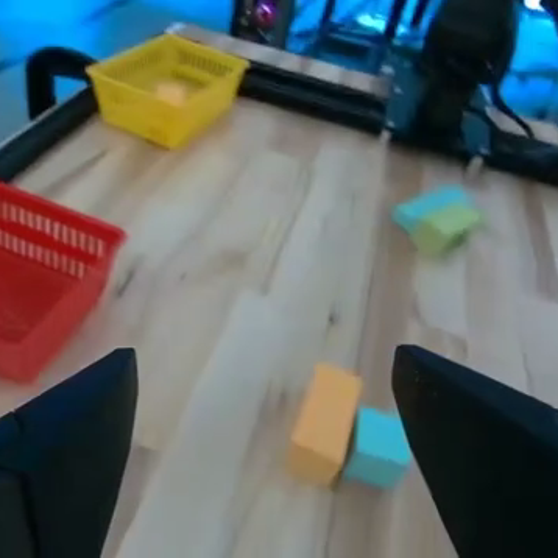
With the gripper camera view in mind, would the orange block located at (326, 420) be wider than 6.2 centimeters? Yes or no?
no
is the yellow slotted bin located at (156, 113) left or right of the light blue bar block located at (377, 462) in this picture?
left
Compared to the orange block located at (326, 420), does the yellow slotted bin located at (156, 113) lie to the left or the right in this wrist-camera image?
left
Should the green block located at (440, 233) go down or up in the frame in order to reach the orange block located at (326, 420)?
down
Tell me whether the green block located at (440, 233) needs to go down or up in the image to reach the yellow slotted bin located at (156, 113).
up
